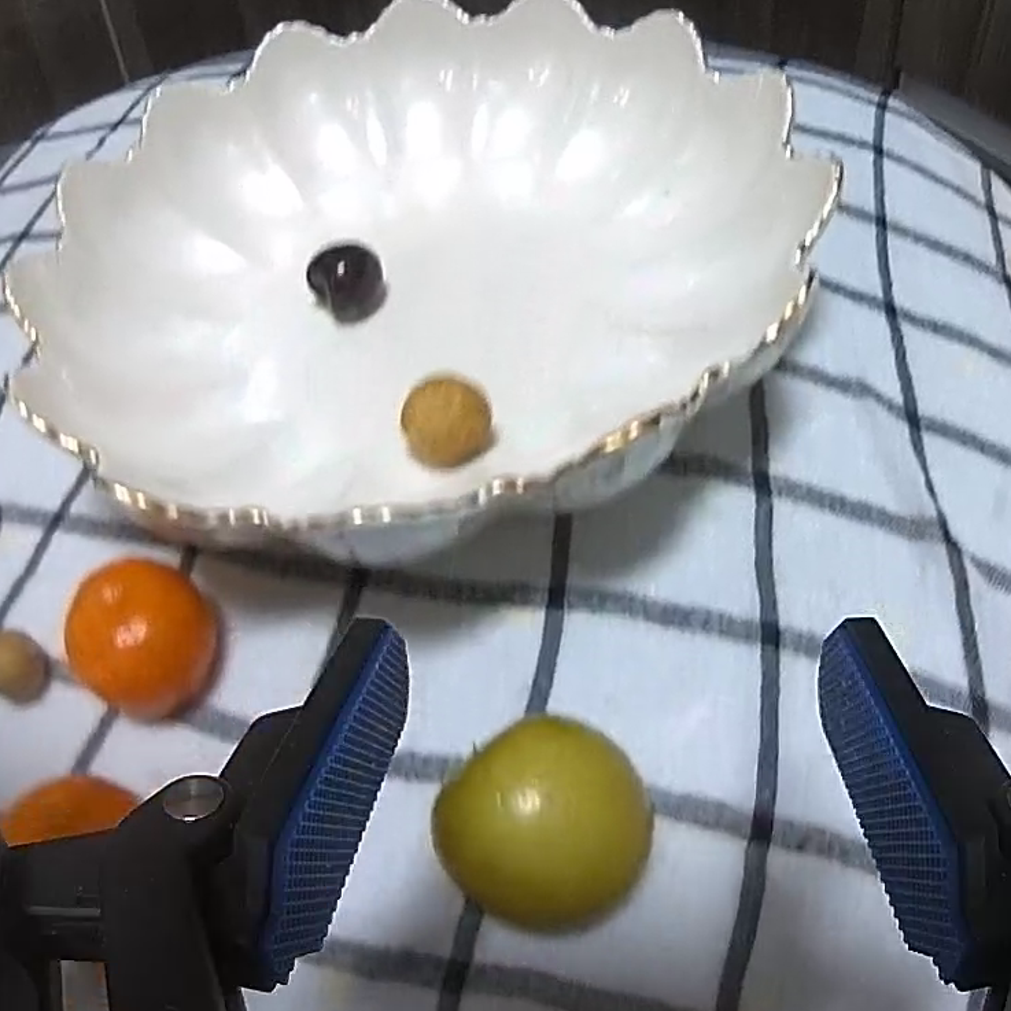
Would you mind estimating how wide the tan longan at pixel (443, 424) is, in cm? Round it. about 3 cm
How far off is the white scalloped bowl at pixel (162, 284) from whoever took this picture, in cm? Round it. about 30 cm
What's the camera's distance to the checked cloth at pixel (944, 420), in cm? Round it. about 27 cm
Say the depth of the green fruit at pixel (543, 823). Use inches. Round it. about 6 in
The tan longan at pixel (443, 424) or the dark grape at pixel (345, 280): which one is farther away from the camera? the dark grape
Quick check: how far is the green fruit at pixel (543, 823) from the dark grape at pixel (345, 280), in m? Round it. about 0.20 m
